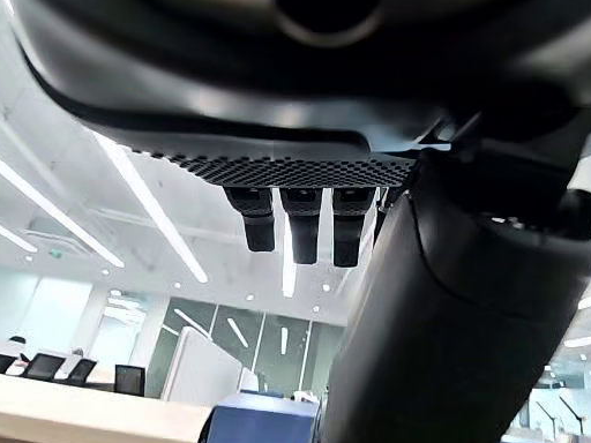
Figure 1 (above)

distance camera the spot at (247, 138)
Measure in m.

0.064 meters.

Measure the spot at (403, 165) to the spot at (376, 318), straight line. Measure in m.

0.034 meters.

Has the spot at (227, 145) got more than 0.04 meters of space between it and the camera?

Yes.

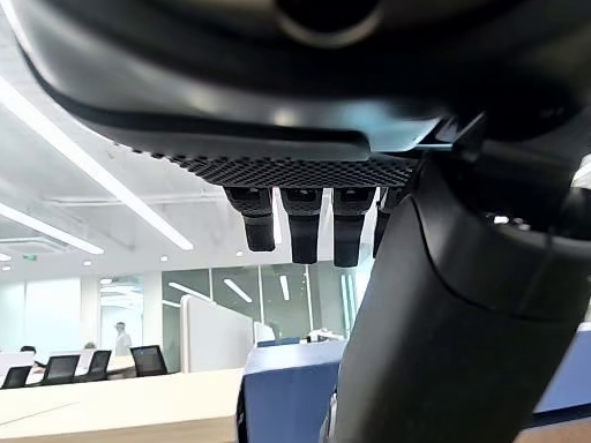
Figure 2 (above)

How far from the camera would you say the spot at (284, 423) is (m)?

0.156 meters.

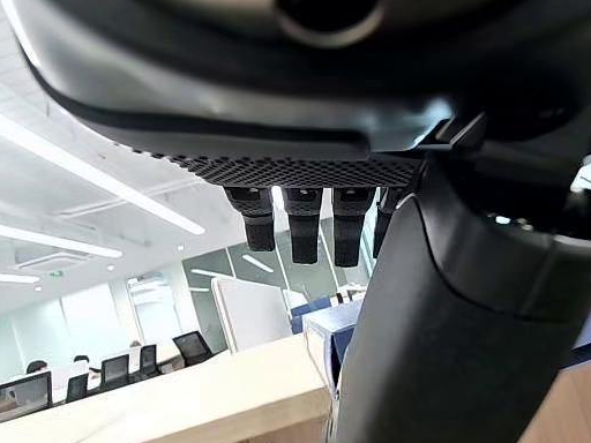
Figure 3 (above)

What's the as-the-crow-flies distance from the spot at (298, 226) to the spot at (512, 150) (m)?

0.124 meters.

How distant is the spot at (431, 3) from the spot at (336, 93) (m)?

0.016 meters.

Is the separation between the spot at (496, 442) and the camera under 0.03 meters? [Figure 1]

No.

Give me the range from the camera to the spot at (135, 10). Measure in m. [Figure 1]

0.048 meters.

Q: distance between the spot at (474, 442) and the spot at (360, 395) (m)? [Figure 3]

0.023 meters.

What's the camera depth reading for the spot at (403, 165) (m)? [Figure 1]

0.076 meters.

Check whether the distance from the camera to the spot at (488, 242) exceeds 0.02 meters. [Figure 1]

Yes.

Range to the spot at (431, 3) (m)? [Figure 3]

0.044 meters.

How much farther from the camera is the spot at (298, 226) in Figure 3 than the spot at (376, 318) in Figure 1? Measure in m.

0.110 meters.

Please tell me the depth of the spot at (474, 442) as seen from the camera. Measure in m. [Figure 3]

0.060 meters.

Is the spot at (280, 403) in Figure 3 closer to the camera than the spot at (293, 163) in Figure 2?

No.

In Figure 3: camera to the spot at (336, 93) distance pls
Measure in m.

0.054 meters.

